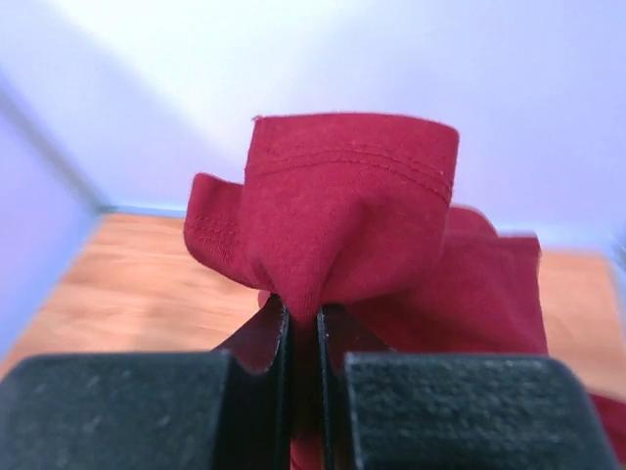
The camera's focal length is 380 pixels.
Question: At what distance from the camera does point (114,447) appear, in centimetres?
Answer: 3.0 centimetres

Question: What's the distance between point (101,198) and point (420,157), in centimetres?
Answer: 105.5 centimetres

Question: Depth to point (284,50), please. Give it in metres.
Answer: 0.543 metres

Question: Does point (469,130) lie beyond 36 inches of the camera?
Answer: nope

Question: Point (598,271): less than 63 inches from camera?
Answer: yep

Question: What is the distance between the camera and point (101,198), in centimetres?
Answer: 99.8 centimetres

